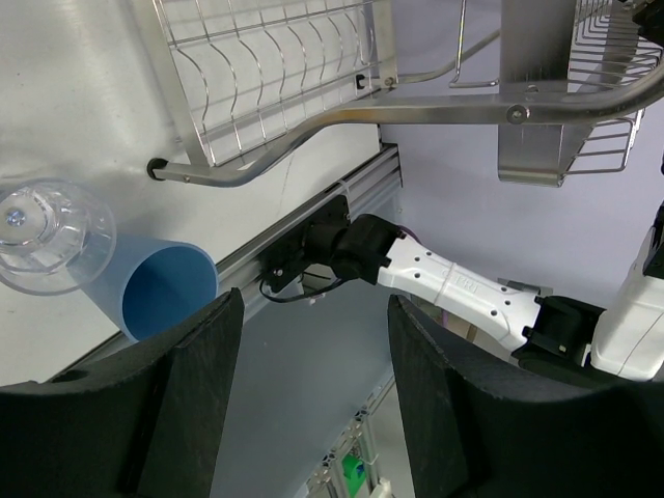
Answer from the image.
Can you tell how far the spot at pixel (596, 378) is from the camera?
Options: 1211 mm | 420 mm | 2056 mm | 713 mm
Answer: 420 mm
distance camera the spot at pixel (469, 154)
Options: 174 mm | 713 mm | 86 mm | 352 mm
Answer: 713 mm
Could you estimate how far the spot at pixel (98, 188) is from the camera?
Options: 378 mm | 1703 mm | 802 mm | 178 mm
Answer: 378 mm
State how much farther from the camera the spot at pixel (422, 34) is than the spot at pixel (628, 468).
Options: 128 mm | 279 mm | 59 mm | 609 mm
Answer: 609 mm
What distance separates the spot at pixel (589, 196) from the camera?
Options: 343 mm | 635 mm
Answer: 635 mm
Need depth of the spot at pixel (319, 174) from the camera.
Options: 1085 mm | 369 mm | 1861 mm | 632 mm
Answer: 632 mm
Give me the direct distance from the spot at pixel (469, 154) to the spot at pixel (319, 174).
Options: 2412 mm | 1176 mm | 279 mm | 573 mm
Answer: 279 mm
